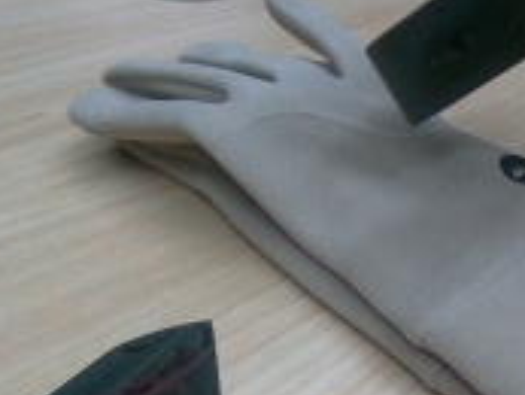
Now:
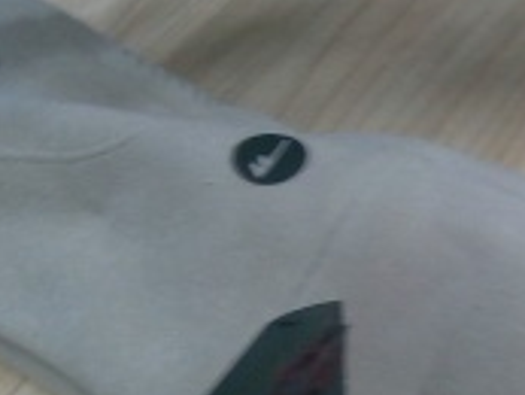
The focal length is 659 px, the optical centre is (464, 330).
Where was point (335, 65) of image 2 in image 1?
out of view
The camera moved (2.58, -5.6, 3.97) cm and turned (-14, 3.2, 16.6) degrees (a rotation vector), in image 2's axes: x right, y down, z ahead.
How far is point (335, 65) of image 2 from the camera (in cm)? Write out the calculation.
In image 1: out of view, so can't triangulate
Depth ≈ 20.5 cm
